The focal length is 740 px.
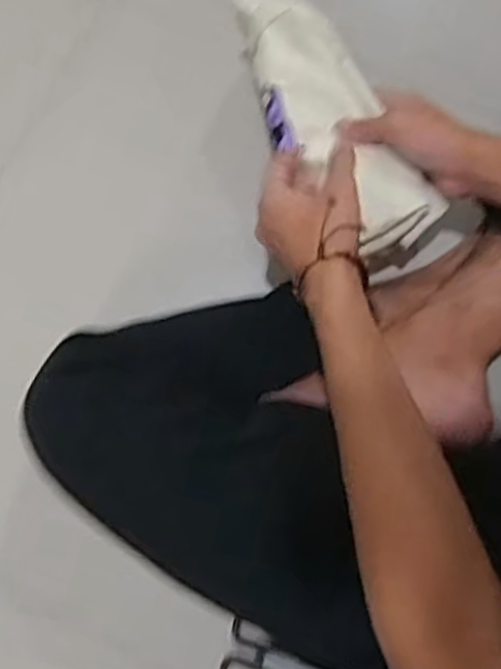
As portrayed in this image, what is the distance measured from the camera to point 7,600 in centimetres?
68.9

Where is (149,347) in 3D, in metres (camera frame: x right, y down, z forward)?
(-0.083, 0.008, 0.623)

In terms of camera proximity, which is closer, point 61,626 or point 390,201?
point 390,201

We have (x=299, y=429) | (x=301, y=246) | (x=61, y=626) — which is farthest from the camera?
(x=61, y=626)

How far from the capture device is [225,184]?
71.3 cm

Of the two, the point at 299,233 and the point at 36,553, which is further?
the point at 36,553

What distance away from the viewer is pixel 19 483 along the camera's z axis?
2.295 ft

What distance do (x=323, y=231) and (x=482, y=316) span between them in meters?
0.163

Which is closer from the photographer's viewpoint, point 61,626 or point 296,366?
point 296,366

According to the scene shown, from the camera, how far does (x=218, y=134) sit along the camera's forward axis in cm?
72.3

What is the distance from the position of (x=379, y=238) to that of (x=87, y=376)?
0.875 feet

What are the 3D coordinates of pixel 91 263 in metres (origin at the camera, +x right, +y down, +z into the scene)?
(-0.150, -0.070, 0.704)

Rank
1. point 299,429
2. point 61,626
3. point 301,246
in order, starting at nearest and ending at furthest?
point 301,246 < point 299,429 < point 61,626

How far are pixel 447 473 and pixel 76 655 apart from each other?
400mm

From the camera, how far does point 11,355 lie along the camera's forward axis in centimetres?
69.9

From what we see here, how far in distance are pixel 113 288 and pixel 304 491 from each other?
26.3 centimetres

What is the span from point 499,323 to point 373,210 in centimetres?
13.9

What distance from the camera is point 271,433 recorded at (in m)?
0.600

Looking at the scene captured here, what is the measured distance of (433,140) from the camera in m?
0.595

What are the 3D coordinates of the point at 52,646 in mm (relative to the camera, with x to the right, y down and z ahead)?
(-170, 263, 691)

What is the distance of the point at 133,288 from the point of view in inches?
27.91

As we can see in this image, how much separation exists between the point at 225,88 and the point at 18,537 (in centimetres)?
46.6

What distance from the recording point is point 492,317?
589 millimetres
